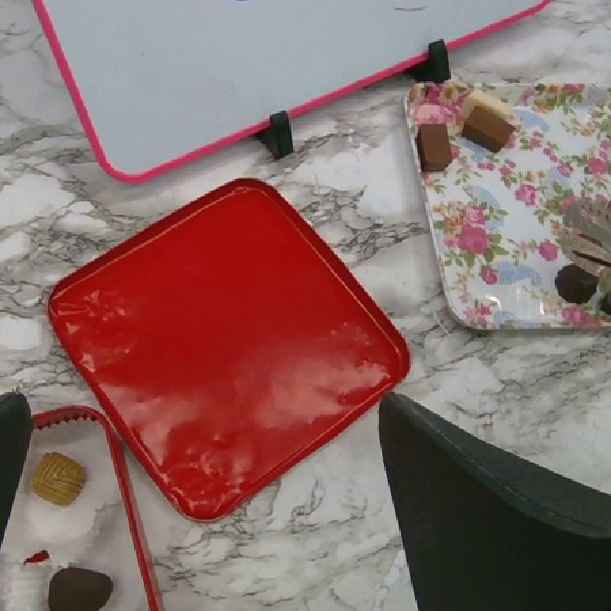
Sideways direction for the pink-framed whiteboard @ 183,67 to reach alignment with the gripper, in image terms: right.
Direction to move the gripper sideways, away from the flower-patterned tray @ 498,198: left.
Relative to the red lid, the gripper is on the left.
